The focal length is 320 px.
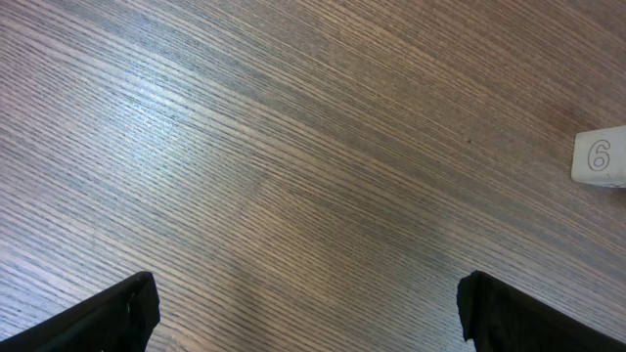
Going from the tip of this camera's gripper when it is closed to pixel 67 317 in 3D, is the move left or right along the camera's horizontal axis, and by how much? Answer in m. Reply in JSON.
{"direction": "left", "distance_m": 0.051}

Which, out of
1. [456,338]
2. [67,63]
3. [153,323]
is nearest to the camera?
[153,323]

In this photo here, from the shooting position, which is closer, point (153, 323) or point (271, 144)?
point (153, 323)

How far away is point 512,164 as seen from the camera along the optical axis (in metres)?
0.19

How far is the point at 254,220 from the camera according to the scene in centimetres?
16.6

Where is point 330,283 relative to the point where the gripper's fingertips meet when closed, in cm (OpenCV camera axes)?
(0.9, 2.3, 7.5)

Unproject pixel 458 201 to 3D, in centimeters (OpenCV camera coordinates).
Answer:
(8.3, 1.5, 18.3)

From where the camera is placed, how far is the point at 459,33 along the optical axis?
18.9 centimetres

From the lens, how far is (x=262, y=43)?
0.17 meters

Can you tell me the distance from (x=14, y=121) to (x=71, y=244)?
2.58 inches

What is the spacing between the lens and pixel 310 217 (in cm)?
17.0

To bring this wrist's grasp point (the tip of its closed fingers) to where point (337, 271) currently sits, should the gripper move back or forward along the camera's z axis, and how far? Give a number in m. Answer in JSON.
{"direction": "forward", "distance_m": 0.076}

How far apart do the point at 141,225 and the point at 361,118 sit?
12.8cm

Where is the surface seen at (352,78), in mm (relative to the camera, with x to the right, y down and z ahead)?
(21, -55, 178)

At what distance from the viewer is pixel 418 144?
0.595 feet

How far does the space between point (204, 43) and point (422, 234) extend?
0.16m

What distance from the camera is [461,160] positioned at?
18.5 centimetres

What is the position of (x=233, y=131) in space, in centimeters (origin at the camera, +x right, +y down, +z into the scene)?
(-4.3, -2.4, 16.7)

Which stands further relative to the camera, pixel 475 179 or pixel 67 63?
pixel 475 179

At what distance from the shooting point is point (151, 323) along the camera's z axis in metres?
0.09

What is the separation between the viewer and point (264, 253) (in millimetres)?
166

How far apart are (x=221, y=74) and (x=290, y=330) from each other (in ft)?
0.46

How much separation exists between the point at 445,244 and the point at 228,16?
0.17 m

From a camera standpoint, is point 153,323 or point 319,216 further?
point 319,216

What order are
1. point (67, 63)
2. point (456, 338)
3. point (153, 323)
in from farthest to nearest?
point (456, 338) > point (67, 63) > point (153, 323)

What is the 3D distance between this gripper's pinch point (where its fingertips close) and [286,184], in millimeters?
81

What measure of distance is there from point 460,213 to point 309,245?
0.293 ft
